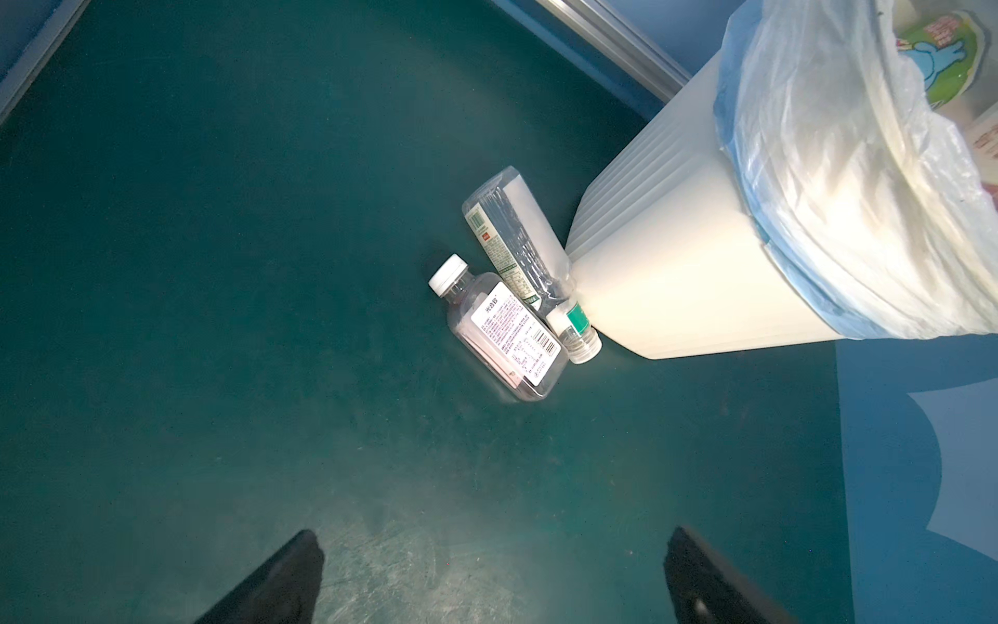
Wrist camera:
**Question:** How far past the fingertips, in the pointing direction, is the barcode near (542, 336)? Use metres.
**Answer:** 0.257

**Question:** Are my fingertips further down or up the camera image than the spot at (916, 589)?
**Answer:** up

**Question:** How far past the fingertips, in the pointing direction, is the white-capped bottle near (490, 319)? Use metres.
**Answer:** 0.247

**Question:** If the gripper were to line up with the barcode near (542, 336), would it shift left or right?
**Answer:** right

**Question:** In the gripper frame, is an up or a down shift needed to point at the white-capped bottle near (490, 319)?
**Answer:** down

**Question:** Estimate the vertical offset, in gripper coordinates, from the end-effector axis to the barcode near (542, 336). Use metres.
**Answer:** 0.067 down

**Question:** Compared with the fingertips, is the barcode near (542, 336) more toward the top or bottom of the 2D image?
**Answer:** top

